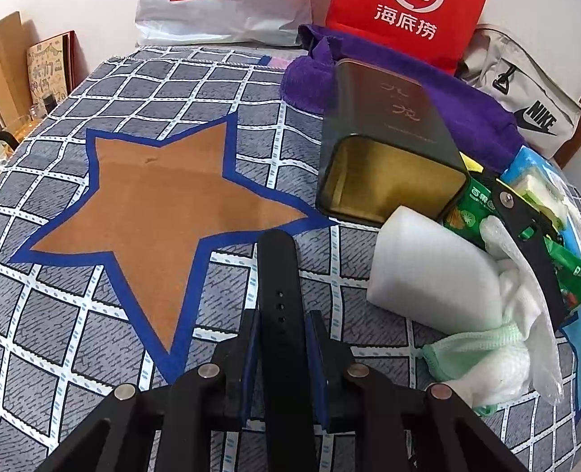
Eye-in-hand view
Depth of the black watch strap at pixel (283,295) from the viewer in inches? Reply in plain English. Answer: I'd estimate 5.0 inches.
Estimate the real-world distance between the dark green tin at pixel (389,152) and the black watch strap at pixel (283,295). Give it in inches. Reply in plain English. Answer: About 3.4 inches.
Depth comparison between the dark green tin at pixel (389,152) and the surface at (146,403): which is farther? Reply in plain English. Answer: It's the dark green tin at pixel (389,152).
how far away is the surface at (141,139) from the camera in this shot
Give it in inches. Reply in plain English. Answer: Approximately 7.0 inches.
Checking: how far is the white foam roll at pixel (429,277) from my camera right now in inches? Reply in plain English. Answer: It's roughly 4.6 inches from the lens.
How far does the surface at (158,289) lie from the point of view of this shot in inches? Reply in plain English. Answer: Approximately 4.8 inches.
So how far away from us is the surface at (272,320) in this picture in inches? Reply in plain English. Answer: 4.7 inches, roughly.
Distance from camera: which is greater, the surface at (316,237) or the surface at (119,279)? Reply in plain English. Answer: The surface at (316,237) is the more distant one.
